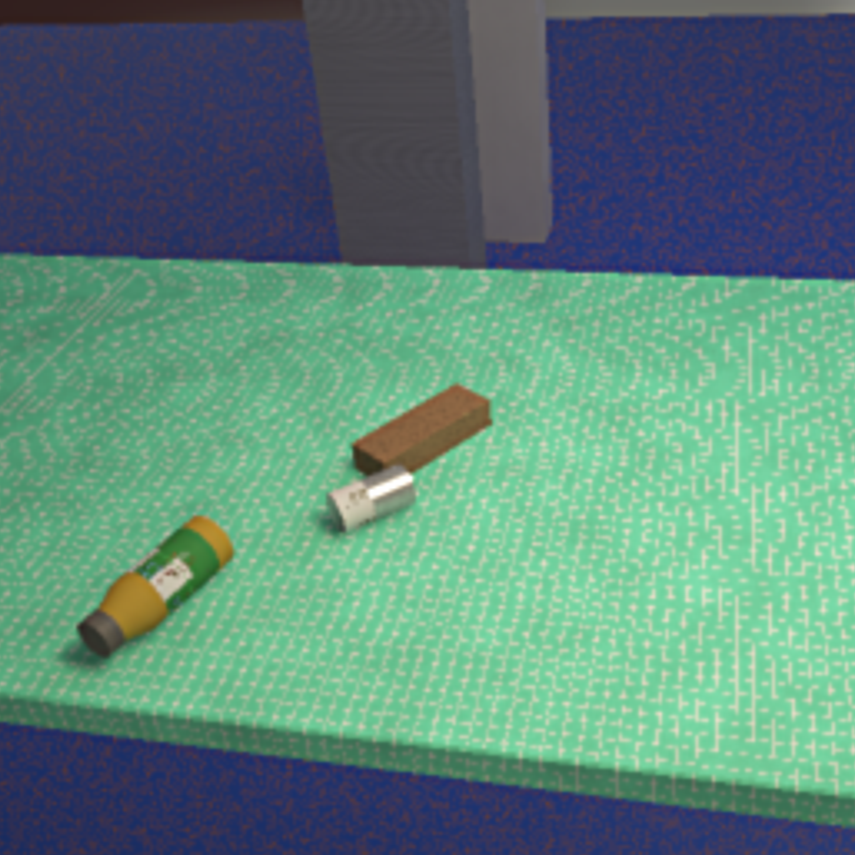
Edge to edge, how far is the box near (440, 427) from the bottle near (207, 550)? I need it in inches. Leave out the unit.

5.2

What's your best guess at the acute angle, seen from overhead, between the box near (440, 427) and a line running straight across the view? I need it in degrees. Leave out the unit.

42

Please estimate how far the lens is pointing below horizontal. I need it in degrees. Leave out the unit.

35

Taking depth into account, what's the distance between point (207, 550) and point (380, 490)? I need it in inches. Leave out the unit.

5.2

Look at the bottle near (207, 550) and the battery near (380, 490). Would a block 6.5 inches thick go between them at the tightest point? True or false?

False

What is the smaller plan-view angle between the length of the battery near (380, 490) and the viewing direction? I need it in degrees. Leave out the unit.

65

